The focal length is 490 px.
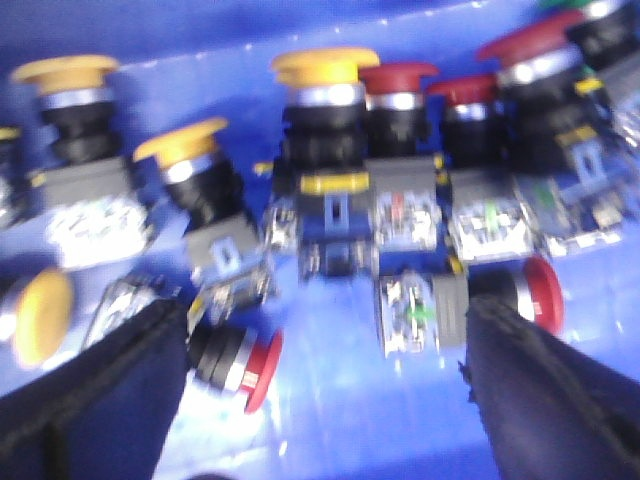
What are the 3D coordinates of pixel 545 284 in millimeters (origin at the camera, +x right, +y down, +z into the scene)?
(98, 29, 216)

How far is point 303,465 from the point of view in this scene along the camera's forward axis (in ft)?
0.789

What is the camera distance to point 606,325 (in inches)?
10.00

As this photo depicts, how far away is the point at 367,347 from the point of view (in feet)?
0.784

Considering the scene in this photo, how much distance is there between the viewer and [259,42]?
224 millimetres

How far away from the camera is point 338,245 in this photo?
17.3 cm

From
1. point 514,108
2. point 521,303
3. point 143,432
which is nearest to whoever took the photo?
point 143,432

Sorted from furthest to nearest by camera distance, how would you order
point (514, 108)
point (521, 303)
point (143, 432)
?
point (521, 303)
point (514, 108)
point (143, 432)

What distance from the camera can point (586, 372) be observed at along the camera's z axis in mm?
77

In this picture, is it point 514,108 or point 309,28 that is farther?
point 309,28

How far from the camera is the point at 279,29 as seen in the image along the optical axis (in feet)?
0.734

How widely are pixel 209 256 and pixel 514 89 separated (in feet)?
0.440

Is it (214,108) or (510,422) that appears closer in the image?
(510,422)

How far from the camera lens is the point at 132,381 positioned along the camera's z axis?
0.083m

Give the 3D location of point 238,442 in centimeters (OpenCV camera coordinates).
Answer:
(-3.9, 10.8, 23.7)

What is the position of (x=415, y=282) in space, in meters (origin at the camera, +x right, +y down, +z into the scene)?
(0.041, 0.028, 0.215)

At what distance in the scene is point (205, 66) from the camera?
0.734 feet

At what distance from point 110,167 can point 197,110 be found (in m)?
0.051

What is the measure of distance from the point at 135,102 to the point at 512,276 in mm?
185

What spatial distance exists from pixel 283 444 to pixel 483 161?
0.163 metres

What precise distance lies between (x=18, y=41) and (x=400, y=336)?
209 millimetres

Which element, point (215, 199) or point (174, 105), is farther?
point (174, 105)

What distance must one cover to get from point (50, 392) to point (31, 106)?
175 millimetres
